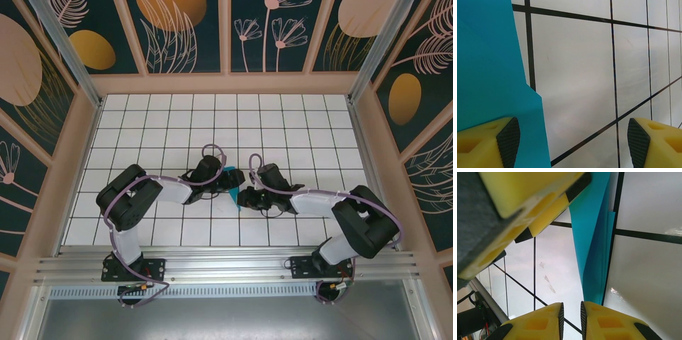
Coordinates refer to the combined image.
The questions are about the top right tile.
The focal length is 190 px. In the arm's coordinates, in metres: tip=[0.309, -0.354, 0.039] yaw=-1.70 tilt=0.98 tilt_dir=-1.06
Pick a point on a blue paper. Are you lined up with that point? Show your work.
Blue paper: at (468, 76)
Spot straight below the gripper: (541, 117)
Error right in the image ≈ -0.041 m
Error up in the image ≈ 0.026 m
Image right, in the arm's axes = (cos(yaw), sin(yaw)) = (cos(-1.70), sin(-1.70)) = (-0.129, -0.992)
Image up, in the arm's axes = (-sin(yaw), cos(yaw)) = (0.992, -0.129)
Move = error right · image right + error up · image up = -0.041 · (-0.129, -0.992) + 0.026 · (0.992, -0.129) = (0.031, 0.037) m
New position = tip + move = (0.309, -0.354) + (0.031, 0.037) = (0.340, -0.317) m
Distance to move = √(0.031² + 0.037²) = 0.048 m
Lined up (within 0.02 m)? 0.048 ≥ 0.02, so no
